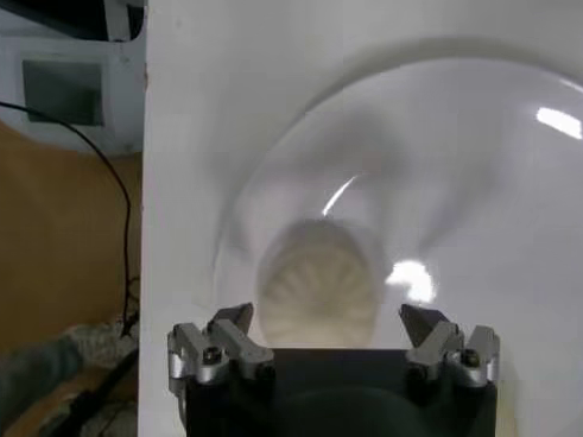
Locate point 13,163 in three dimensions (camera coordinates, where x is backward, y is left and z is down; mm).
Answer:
(-1057, 735, -146)

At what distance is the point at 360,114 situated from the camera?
24.5 cm

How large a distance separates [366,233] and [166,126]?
0.160 m

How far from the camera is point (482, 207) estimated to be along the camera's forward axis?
0.256m

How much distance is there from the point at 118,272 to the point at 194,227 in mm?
873

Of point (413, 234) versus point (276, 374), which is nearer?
point (276, 374)

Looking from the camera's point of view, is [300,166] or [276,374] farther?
[300,166]

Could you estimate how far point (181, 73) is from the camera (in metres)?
0.276

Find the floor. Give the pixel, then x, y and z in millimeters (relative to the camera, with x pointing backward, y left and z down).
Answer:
(32,238), at (-1074, 697, 53)

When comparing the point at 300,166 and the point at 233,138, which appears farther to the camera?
the point at 233,138

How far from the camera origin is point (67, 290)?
107.8cm

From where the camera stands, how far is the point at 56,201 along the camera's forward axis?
3.466 feet

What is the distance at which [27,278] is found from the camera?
1085 millimetres

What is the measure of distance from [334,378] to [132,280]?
1.009 metres

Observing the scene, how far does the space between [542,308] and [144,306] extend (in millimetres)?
284

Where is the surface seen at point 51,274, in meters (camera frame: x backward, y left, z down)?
(-1.078, 0.650, 0.153)

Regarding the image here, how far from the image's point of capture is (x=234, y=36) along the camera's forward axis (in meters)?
0.270

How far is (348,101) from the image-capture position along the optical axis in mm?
241
